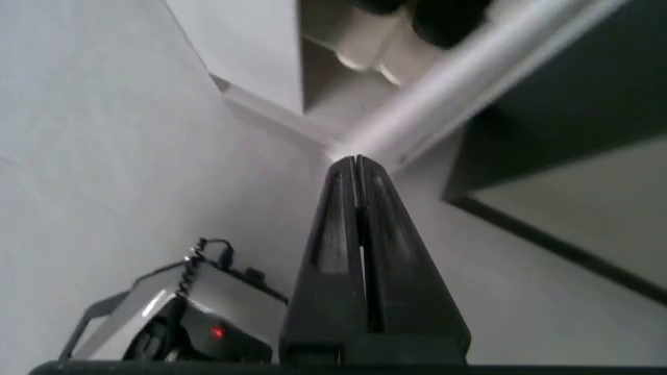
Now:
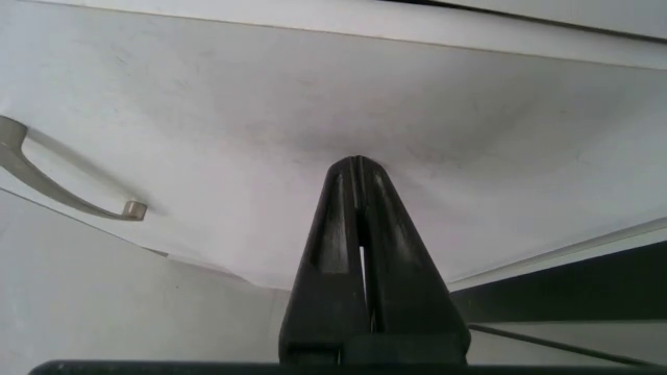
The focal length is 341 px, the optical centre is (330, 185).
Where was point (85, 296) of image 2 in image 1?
[151, 110]
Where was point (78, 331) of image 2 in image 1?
[144, 136]
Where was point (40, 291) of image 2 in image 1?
[114, 97]
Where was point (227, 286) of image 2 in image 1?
[268, 130]
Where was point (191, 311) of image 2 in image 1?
[235, 142]
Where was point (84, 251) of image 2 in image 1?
[152, 73]
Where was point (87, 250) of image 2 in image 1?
[153, 73]
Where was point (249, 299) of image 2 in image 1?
[285, 144]
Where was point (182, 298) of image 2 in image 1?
[230, 130]
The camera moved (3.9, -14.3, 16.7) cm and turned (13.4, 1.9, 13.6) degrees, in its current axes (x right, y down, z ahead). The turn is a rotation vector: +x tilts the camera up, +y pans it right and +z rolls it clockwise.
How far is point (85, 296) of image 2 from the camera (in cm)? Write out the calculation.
In image 1: (151, 110)
Lens distortion: small
Corrected for the turn = (151, 110) rotated by (-13.4, -1.9, -13.6) degrees = (135, 235)
Parallax in y = 235 - 296 = -61 px
Pixels from centre = 235 - 185 = 50 px
Depth = (focal length * move down - pixels from centre * move ahead) / parallax = (341 * (-14.3) - 50 * 16.7) / (-61) = (-4876.3 - 835) / (-61) = -5711.3 / (-61) = 93.6 cm
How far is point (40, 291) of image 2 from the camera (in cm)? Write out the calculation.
In image 1: (114, 97)
Lens distortion: small
Corrected for the turn = (114, 97) rotated by (-13.4, -1.9, -13.6) degrees = (96, 231)
Parallax in y = 231 - 291 = -60 px
Pixels from centre = 231 - 185 = 46 px
Depth = (focal length * move down - pixels from centre * move ahead) / parallax = (341 * (-14.3) - 46 * 16.7) / (-60) = (-4876.3 - 768.2) / (-60) = -5644.5 / (-60) = 94.1 cm
